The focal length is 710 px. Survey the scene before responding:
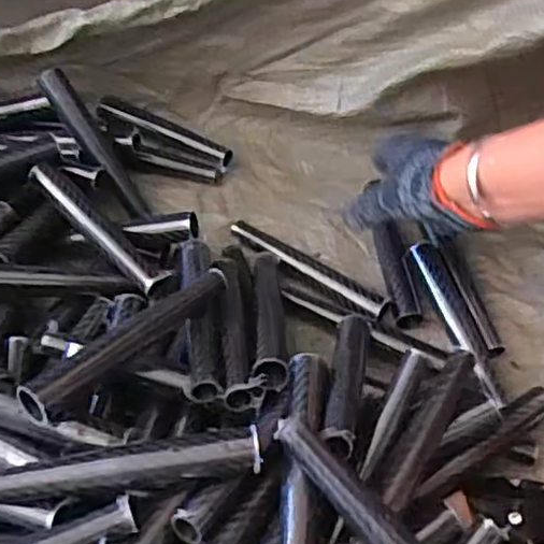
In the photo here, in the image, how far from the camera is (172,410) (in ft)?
1.580

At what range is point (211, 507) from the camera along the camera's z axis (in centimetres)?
39.7

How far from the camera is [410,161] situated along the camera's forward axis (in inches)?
19.75

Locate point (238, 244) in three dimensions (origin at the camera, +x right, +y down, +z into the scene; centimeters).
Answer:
(-2.8, -2.4, 60.4)

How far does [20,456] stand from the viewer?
1.379 feet

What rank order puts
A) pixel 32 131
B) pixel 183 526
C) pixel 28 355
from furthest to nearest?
1. pixel 32 131
2. pixel 28 355
3. pixel 183 526

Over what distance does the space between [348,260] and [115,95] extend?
278mm

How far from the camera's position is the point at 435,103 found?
1.885ft

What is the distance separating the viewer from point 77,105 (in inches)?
23.18

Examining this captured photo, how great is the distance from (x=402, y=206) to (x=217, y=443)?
0.684 feet

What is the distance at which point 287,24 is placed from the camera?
577mm

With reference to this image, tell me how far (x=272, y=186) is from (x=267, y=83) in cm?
9.5

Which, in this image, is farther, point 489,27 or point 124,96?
point 124,96

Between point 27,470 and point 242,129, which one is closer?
point 27,470

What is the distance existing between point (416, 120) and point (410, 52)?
64 millimetres

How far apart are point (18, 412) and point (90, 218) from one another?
187 millimetres

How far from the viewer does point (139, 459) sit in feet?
1.310

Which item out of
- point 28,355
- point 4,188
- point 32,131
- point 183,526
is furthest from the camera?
point 32,131

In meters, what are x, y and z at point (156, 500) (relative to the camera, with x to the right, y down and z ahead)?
(-0.061, 0.121, 0.400)

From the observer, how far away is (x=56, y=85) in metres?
0.578

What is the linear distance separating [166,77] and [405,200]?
0.932 ft

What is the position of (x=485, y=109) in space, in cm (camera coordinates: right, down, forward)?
(18.0, -13.8, 58.3)

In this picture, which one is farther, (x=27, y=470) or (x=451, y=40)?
(x=451, y=40)
